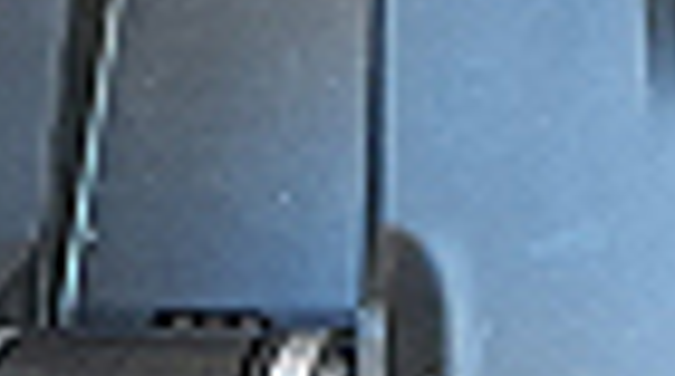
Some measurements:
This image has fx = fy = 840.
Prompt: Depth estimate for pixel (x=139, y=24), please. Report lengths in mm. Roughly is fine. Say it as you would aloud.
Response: Four hundred eighty-nine millimetres

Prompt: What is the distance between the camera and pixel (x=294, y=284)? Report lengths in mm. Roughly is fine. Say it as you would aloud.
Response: Four hundred twenty-eight millimetres

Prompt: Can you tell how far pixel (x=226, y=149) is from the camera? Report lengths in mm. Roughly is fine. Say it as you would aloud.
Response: Four hundred fifty-six millimetres

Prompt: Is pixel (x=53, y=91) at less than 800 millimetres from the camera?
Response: Yes

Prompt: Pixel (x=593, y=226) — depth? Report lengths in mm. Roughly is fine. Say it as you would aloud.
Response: Three hundred eighty-three millimetres

